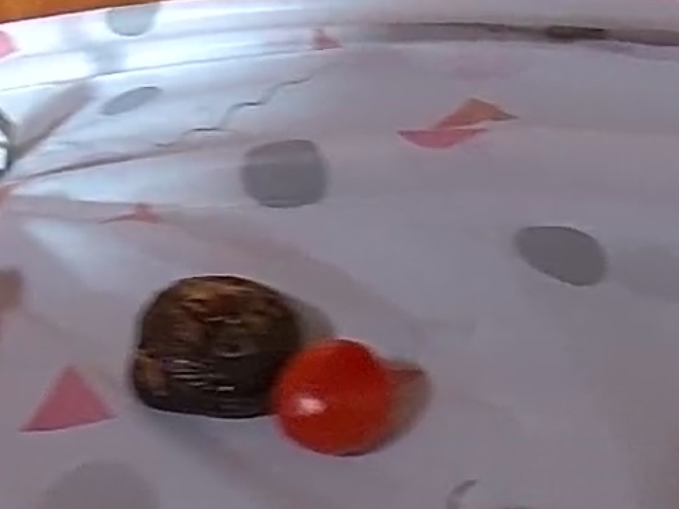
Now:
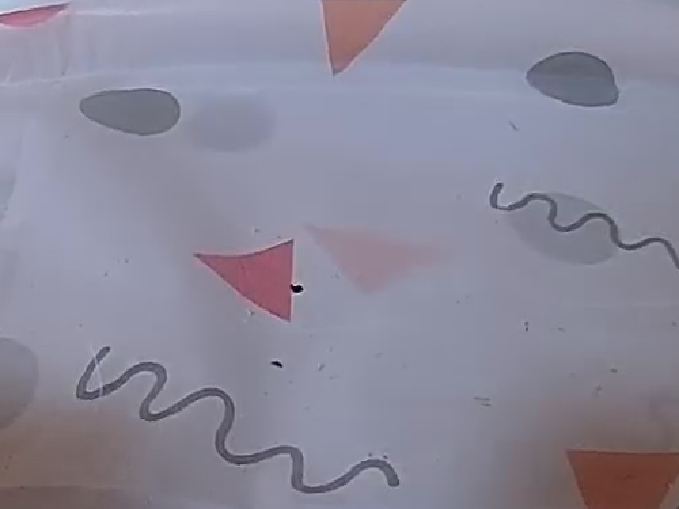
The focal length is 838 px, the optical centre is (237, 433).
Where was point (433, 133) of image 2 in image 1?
out of view
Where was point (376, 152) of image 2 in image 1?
out of view
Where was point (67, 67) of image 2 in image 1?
[478, 192]
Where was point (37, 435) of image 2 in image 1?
out of view
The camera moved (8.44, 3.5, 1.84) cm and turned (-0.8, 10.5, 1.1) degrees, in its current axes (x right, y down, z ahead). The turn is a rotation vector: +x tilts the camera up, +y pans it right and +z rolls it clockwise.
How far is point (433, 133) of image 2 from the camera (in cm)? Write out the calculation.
In image 1: out of view, so can't triangulate
Depth: about 21.9 cm
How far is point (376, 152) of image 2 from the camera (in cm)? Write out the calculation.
In image 1: out of view, so can't triangulate
Depth: about 21.4 cm
